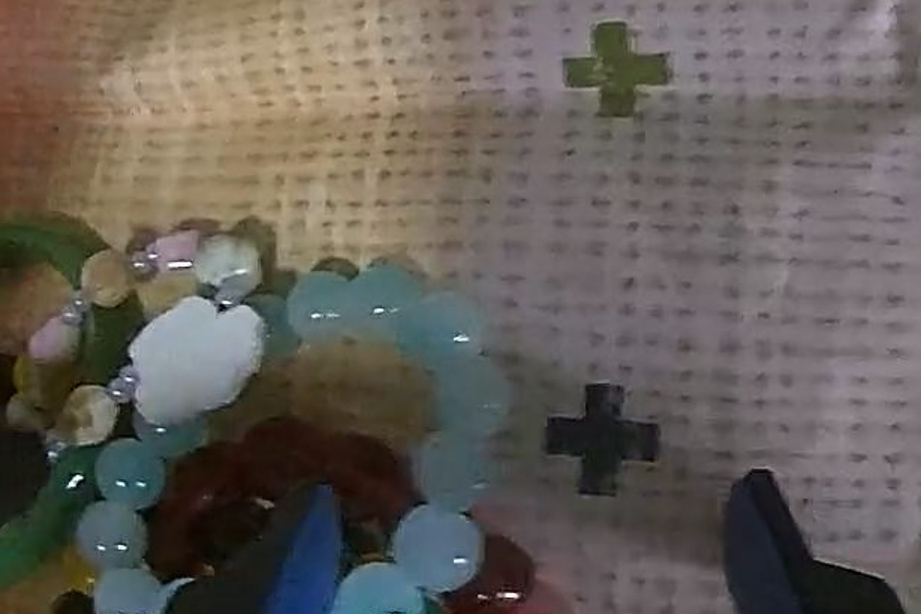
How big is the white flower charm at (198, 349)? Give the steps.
Physical span: about 1.8 cm
Opposite edges: (193, 295), (205, 413)
Apparent span = sqrt((205 - 193)^2 + (413 - 295)^2) = 119 px
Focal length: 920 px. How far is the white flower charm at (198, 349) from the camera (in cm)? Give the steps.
Depth = focal length * physical span / apparent span = 920 * 1.8 / 119 = 13.9 cm
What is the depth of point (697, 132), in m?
0.14
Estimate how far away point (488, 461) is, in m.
0.13
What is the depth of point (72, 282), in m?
0.15
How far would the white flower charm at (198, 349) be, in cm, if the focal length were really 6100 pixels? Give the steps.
Depth = focal length * physical span / apparent span = 6100 * 1.8 / 119 = 92.3 cm
